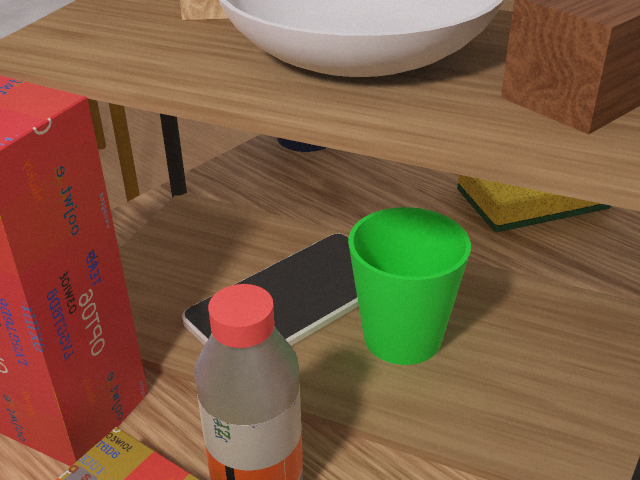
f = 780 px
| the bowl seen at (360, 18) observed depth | 46 cm |
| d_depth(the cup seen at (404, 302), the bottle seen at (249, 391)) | 10 cm |
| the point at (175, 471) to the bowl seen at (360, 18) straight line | 27 cm |
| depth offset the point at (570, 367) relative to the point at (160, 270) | -8 cm |
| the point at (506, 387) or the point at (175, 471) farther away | The point at (506, 387) |
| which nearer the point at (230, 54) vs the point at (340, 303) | The point at (230, 54) |
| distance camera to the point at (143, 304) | 55 cm |
